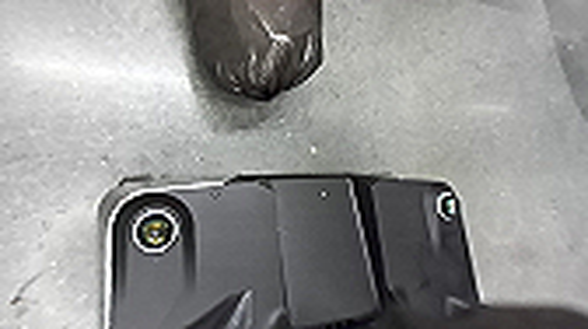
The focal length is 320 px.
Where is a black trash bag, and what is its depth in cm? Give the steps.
Pixel: (257, 43)
Opposite edges: (197, 50), (320, 50)
Apparent size = 320 - 197 = 123 px
True size ≈ 25.6 cm
Distance = focal length · true size / apparent size = 320 · 25.6 / 123 = 66.6 cm
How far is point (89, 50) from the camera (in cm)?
67.3
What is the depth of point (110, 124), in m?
0.673
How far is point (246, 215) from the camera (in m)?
0.488
